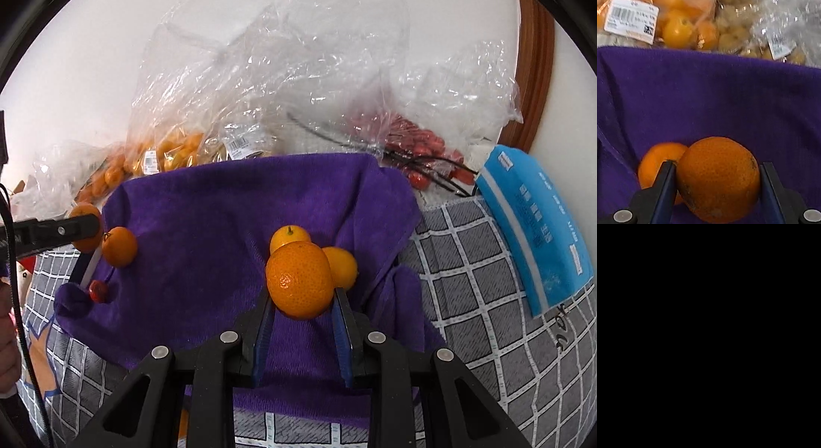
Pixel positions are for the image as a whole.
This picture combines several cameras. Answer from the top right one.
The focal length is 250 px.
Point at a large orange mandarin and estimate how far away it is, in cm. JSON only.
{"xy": [719, 178], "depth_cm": 9.8}
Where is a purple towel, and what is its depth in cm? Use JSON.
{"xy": [741, 100], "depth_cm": 23.2}
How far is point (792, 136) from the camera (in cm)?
23.0
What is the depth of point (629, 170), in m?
0.160
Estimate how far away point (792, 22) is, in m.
0.235
